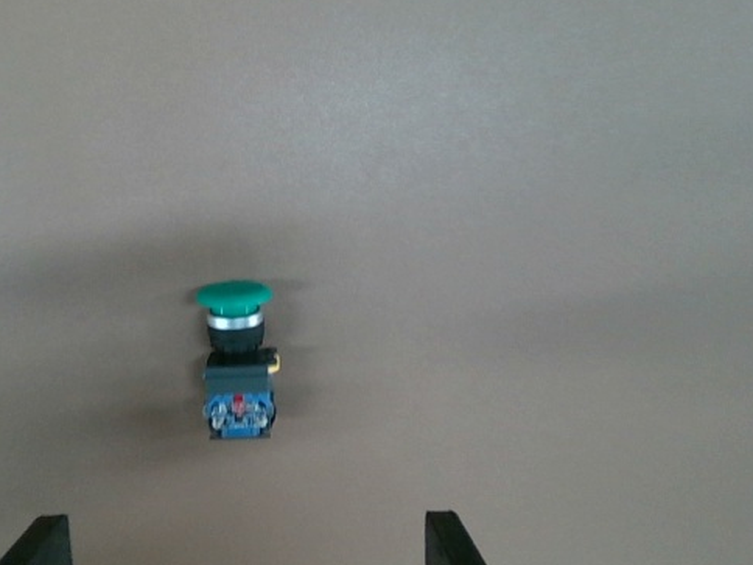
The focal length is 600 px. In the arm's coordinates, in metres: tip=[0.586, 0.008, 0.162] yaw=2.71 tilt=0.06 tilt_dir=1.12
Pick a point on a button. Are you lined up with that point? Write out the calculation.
Button: at (238, 366)
Spot straight below the gripper: (264, 370)
Offset right in the picture: about -0.013 m
Offset up in the picture: about 0.002 m
Picture right, in the arm's axes = (cos(yaw), sin(yaw)) = (cos(2.71), sin(2.71)) = (-0.908, 0.418)
Picture up, in the arm's axes = (-sin(yaw), cos(yaw)) = (-0.418, -0.908)
Move = offset right * picture right + offset up * picture up = -0.013 * (-0.908, 0.418) + 0.002 * (-0.418, -0.908) = (0.011, -0.007) m
Target = tip + move = (0.586, 0.008) + (0.011, -0.007) = (0.597, 0.001) m
Length of the move = sqrt(0.011^2 + (-0.007)^2) = 0.013 m
Lined up (within 0.02 m)? 0.013 < 0.02, so yes
